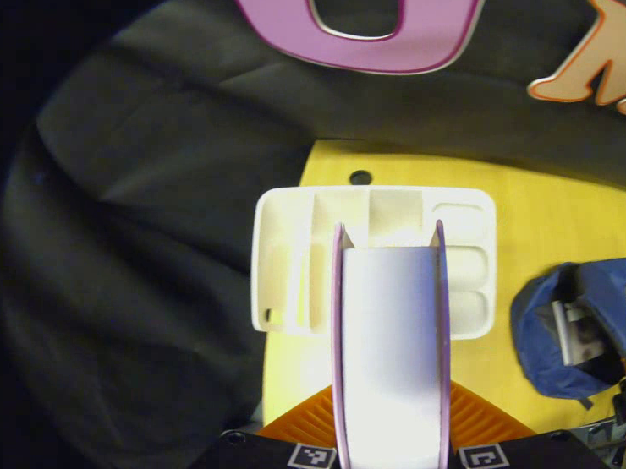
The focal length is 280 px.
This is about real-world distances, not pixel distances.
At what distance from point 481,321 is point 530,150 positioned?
17.14 inches

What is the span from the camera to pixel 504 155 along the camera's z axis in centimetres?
46.9

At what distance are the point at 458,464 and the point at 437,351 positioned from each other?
0.05 metres

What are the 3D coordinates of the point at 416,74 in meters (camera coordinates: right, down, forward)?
(0.126, -0.276, 0.316)

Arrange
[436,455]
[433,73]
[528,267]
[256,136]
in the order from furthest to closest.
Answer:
[256,136]
[528,267]
[433,73]
[436,455]

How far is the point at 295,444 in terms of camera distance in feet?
0.22

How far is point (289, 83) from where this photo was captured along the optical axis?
1.310 ft

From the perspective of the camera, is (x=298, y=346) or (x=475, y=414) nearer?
(x=475, y=414)

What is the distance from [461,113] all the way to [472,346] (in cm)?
49.5

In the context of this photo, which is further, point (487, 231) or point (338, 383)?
point (487, 231)

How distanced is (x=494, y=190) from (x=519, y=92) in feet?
1.02

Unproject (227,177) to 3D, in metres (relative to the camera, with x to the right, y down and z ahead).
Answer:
(-0.211, -0.156, 0.621)

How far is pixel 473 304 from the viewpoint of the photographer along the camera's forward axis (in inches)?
12.28

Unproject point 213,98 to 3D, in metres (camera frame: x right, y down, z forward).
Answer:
(-0.215, -0.295, 0.440)

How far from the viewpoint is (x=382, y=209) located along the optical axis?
0.43 m

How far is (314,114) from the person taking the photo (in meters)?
0.50

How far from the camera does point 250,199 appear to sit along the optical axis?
0.71 meters

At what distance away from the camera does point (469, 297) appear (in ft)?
1.04

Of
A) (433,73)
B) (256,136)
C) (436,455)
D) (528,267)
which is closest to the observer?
(436,455)

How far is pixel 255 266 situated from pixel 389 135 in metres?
0.40

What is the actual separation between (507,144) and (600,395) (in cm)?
72.5

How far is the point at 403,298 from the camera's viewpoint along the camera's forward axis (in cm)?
8.7

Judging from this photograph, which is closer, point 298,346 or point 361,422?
point 361,422
